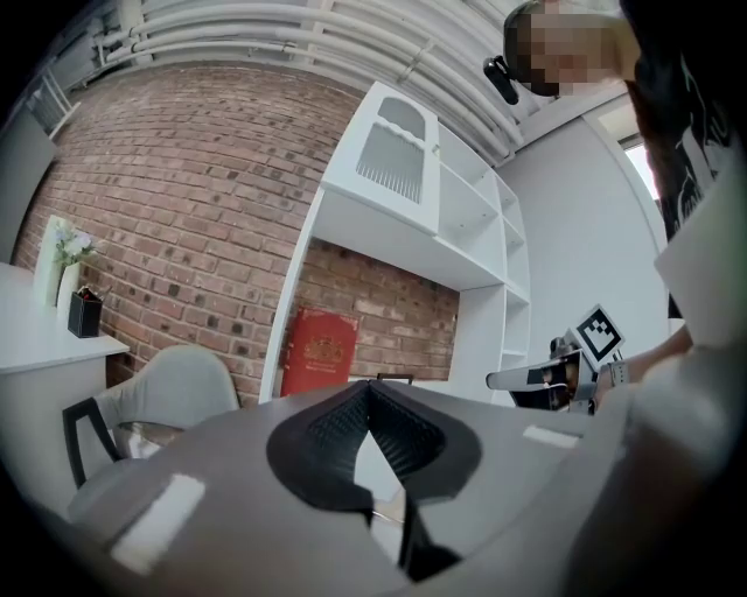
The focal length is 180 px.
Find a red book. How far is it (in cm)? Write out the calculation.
Position in the image: (322, 338)
Endpoints: (290, 350), (351, 362)
Size in pixels = √((351 - 290)² + (362 - 350)²) = 62 px
Actual size ≈ 17.2 cm
Distance from the camera = focal length · actual size / size in pixels = 180 · 17.2 / 62 = 49.9 cm
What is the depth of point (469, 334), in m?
0.693
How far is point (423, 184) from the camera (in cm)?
42.8
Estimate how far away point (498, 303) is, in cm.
59.9
